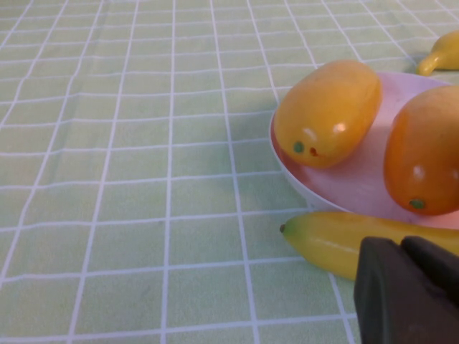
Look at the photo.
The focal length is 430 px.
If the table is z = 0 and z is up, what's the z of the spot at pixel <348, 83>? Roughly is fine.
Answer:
around 64 mm
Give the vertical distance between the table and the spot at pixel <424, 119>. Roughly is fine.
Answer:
around 62 mm
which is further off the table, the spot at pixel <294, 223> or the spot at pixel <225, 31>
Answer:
the spot at pixel <294, 223>
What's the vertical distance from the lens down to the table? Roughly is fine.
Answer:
around 211 mm
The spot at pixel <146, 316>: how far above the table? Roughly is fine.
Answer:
around 0 mm
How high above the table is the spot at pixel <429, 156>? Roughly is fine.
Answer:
around 58 mm
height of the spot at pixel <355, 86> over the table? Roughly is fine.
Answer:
around 62 mm
